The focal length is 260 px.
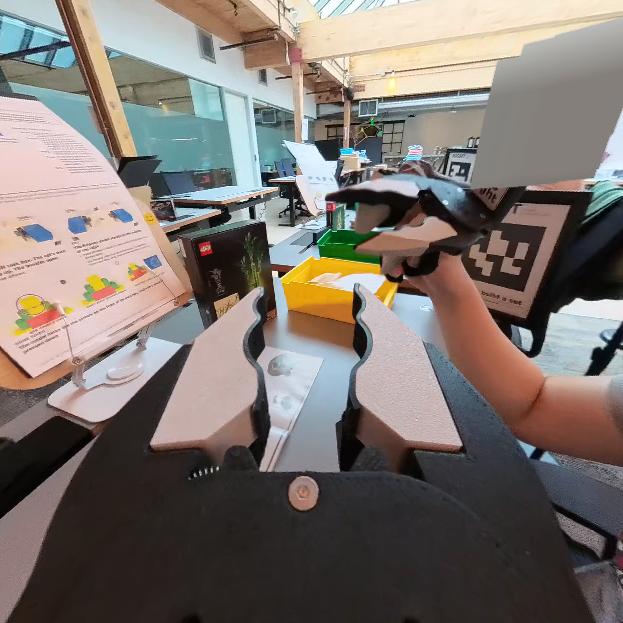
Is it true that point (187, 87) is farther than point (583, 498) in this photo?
Yes

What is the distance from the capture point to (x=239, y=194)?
2.839 metres

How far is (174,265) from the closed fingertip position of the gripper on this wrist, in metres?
0.518

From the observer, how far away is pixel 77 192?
43.3 centimetres

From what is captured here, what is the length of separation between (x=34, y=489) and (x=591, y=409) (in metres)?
0.749

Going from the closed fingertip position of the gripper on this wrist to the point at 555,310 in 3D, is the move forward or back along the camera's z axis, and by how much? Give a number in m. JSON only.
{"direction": "forward", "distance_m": 0.857}

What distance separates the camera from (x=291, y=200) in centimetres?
484.6

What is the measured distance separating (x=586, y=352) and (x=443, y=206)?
2114mm

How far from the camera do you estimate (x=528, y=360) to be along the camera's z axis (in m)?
0.354

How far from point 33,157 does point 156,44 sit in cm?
565.0

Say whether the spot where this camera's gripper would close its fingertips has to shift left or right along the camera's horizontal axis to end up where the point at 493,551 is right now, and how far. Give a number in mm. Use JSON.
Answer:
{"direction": "right", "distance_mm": 30}

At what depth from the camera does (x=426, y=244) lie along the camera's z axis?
0.222 metres

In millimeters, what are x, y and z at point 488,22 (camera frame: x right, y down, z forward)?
(2784, -4539, 4111)

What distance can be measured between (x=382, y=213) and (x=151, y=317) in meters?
0.448

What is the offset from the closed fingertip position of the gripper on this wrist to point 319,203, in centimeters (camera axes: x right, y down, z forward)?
(4.4, -59.4, 132.7)

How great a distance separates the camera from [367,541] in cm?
4.4

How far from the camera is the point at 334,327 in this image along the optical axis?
698 millimetres

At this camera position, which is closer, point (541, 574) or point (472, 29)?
point (541, 574)

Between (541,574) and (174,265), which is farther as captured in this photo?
(174,265)

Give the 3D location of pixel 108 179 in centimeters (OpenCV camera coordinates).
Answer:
(-37.0, -24.0, 47.7)

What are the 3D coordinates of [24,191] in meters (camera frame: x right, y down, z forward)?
(-0.417, -0.175, 0.380)

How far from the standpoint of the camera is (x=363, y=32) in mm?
4753

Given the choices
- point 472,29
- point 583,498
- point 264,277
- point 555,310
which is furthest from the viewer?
point 472,29

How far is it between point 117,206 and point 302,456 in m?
0.545

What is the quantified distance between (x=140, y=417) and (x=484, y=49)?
24.925 ft

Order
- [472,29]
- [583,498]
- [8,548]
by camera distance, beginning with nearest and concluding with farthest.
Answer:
[8,548] < [583,498] < [472,29]

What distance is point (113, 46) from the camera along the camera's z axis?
3498mm
